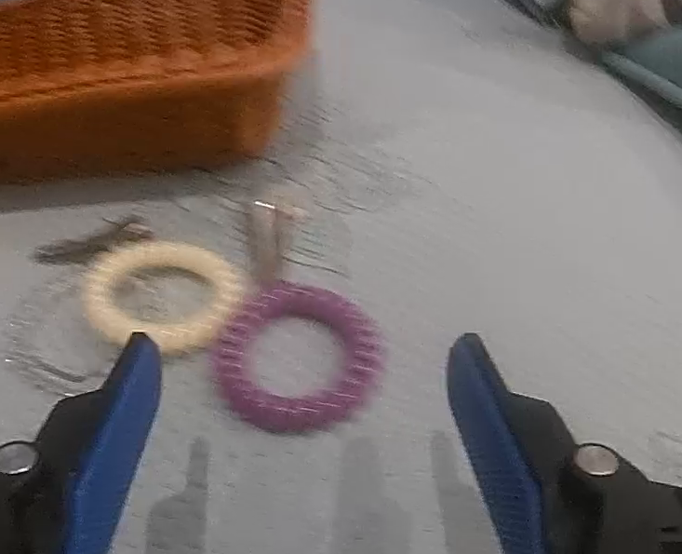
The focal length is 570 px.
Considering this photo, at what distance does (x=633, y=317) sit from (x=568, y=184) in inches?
3.46

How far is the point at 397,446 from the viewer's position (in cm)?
16.0

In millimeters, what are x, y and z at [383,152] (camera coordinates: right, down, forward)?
(21, -61, 276)

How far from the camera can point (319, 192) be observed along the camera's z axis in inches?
9.89

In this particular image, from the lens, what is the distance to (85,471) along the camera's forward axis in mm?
75

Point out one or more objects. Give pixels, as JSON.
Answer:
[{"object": "empty orange wicker basket", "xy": [86, 70]}, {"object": "purple ring", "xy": [303, 367]}]

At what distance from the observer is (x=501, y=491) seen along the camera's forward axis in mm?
84

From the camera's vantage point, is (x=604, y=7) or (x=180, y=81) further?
(x=604, y=7)

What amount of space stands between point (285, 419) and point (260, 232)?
0.091 metres

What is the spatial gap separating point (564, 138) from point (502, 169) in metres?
0.060

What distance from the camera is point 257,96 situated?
0.231 meters

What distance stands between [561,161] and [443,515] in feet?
0.651

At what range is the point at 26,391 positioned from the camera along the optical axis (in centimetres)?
17.4

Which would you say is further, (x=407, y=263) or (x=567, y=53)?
(x=567, y=53)

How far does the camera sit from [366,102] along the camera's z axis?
0.316 metres

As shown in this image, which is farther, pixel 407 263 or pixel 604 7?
pixel 604 7

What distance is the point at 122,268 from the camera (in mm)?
203

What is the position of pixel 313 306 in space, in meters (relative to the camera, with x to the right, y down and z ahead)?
(-0.009, 0.010, 0.195)
